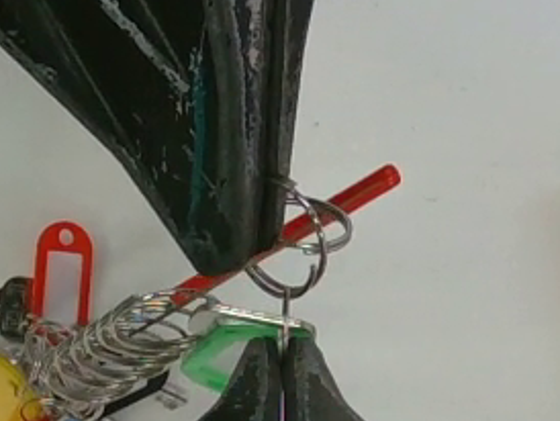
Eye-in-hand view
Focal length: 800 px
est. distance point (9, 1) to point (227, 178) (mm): 47
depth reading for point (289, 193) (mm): 145
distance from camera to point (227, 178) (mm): 133
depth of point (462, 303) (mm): 392
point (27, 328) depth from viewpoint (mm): 286
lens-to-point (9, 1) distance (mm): 134
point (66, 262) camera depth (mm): 307
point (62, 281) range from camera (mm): 305
